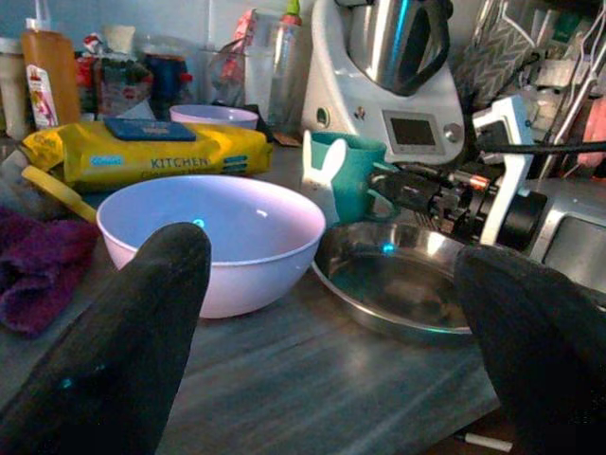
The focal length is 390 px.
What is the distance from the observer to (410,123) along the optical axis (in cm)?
66.6

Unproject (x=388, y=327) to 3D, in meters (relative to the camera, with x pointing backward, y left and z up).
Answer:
(-0.232, -0.048, -0.059)

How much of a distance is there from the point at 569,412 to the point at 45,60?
1.796 ft

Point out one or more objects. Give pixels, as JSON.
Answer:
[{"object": "lilac bowl", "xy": [213, 237]}]

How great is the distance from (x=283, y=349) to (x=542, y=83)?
105.9 cm

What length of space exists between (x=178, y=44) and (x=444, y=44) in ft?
1.446

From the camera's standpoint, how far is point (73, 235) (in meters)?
0.252

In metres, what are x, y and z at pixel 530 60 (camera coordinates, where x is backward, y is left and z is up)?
(-0.951, -0.554, 0.426)

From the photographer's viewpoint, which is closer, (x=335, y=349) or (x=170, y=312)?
(x=170, y=312)

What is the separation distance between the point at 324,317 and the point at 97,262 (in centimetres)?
17.3

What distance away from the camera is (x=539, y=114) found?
36.76 inches

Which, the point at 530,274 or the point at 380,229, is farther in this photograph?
the point at 380,229

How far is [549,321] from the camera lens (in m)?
0.066

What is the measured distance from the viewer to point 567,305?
0.067m

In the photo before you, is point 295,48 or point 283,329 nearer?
point 283,329

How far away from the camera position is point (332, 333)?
248mm

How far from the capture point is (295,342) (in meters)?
0.235

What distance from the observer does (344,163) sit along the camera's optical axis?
33.2 cm
